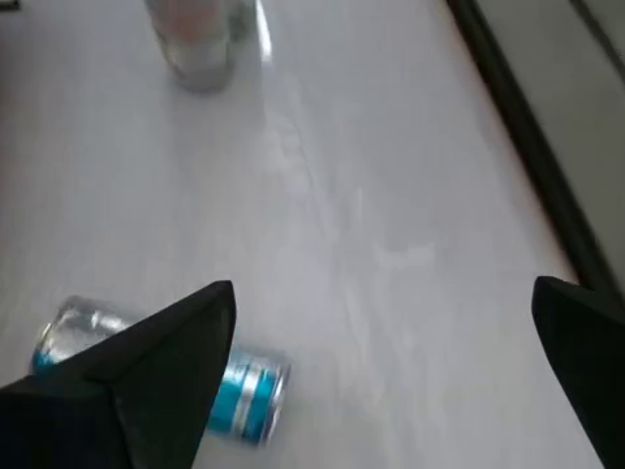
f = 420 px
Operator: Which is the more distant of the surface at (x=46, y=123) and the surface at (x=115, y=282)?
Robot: the surface at (x=46, y=123)
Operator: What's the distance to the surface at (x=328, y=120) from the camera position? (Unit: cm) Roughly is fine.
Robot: ~37 cm
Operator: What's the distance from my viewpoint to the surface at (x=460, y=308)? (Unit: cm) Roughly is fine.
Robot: ~30 cm
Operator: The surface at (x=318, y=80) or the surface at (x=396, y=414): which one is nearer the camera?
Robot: the surface at (x=396, y=414)
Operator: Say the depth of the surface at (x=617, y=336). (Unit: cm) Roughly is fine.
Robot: ~8 cm
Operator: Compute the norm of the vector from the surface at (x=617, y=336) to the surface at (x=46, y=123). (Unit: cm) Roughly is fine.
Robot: ~41 cm
